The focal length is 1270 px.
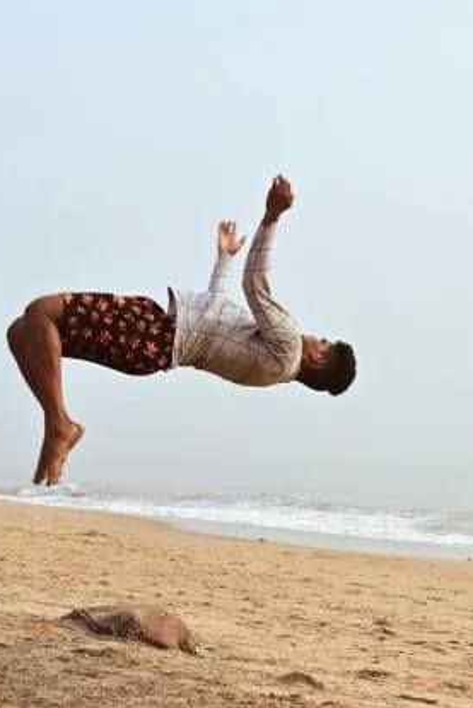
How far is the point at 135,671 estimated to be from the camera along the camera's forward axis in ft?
24.9

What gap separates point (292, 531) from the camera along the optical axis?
1008 inches

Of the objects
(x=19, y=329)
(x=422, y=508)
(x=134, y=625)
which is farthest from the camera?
(x=422, y=508)

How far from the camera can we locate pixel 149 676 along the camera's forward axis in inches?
293

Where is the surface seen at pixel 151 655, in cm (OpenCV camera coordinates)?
(-56, 198, 820)

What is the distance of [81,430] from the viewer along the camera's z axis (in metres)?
5.29

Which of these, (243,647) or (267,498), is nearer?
(243,647)

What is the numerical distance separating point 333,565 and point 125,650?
10432 mm

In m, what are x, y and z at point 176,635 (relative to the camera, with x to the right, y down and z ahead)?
(-0.42, 1.99, 8.86)

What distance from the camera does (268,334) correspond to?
200 inches

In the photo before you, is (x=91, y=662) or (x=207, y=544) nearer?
(x=91, y=662)

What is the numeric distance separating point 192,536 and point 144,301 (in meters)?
18.9

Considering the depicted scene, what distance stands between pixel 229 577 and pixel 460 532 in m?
10.2

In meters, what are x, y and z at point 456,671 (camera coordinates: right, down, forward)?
(1.72, 2.47, 9.78)

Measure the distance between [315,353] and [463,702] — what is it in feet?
13.1

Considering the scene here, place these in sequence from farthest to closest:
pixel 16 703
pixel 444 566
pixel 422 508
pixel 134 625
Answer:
pixel 422 508 → pixel 444 566 → pixel 134 625 → pixel 16 703

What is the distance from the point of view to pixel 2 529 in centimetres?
2118

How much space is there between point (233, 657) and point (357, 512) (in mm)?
20720

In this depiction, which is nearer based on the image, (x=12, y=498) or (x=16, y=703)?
(x=16, y=703)

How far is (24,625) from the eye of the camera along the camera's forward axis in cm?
890

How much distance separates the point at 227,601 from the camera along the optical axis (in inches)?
529

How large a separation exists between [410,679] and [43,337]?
524 centimetres

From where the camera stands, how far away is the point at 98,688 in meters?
7.13
